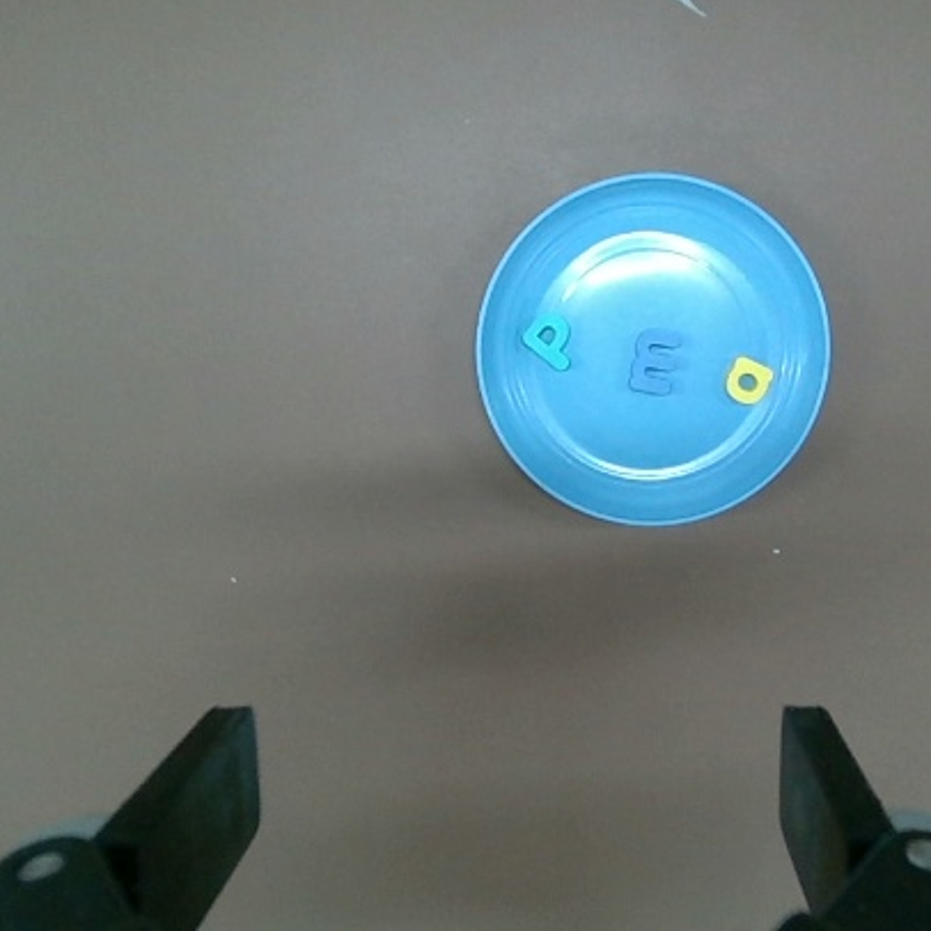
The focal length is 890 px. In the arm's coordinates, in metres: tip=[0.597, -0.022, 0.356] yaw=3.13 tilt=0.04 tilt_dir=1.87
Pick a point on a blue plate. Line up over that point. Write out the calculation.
Blue plate: at (654, 333)
Spot straight below the gripper: (552, 420)
Error right in the image: about 0.059 m
Error up in the image: about 0.049 m
Image right, in the arm's axes = (cos(yaw), sin(yaw)) = (cos(3.13), sin(3.13)) = (-1.000, 0.012)
Image up, in the arm's axes = (-sin(yaw), cos(yaw)) = (-0.012, -1.000)
Move = error right * image right + error up * image up = 0.059 * (-1.000, 0.012) + 0.049 * (-0.012, -1.000) = (-0.060, -0.048) m
Goal = tip + move = (0.597, -0.022) + (-0.060, -0.048) = (0.537, -0.070) m
Distance to move = sqrt((-0.060)^2 + (-0.048)^2) = 0.077 m
Already lined up (within 0.02 m)? 0.077 >= 0.02, so no
